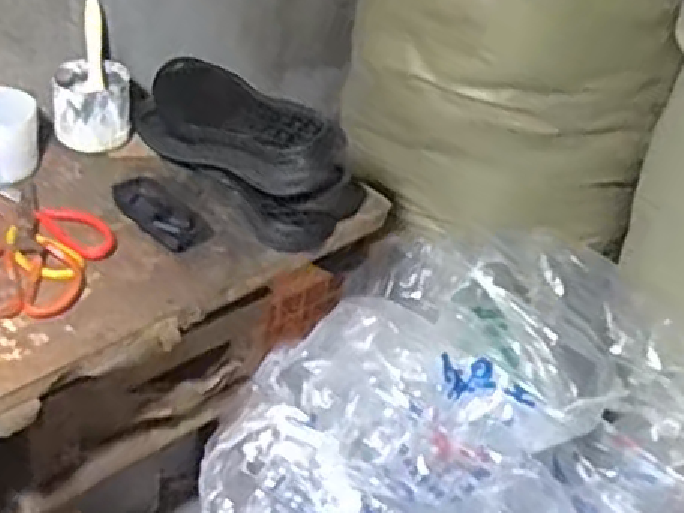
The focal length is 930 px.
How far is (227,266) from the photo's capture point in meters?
0.936

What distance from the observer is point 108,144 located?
3.404 ft

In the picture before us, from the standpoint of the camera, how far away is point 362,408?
3.355 ft

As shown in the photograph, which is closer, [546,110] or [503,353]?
[503,353]

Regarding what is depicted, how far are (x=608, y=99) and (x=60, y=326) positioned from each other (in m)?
0.718

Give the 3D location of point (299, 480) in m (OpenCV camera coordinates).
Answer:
(-0.050, 0.252, 1.035)

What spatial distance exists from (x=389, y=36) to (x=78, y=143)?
39.5 centimetres

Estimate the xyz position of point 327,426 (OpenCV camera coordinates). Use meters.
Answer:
(-0.018, 0.187, 1.013)

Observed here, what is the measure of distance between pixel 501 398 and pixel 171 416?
14.29 inches

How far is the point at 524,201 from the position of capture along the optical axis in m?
1.289

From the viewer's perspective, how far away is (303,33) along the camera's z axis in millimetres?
1290

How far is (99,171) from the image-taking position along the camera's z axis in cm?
100.7

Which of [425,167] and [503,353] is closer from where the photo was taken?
[503,353]

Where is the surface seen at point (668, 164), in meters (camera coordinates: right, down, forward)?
(0.389, -0.110, 1.177)

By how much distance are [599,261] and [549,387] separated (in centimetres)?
27.7

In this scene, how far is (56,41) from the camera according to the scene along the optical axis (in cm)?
101.6

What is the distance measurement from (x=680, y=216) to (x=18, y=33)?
800 millimetres

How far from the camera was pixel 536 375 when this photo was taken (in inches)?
40.83

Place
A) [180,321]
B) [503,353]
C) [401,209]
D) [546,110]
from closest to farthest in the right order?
[180,321] → [503,353] → [546,110] → [401,209]

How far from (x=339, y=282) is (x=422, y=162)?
19.5cm

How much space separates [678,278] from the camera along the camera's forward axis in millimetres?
1182

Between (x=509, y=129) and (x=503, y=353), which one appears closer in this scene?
(x=503, y=353)

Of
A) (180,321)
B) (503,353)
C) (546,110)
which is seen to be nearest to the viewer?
(180,321)
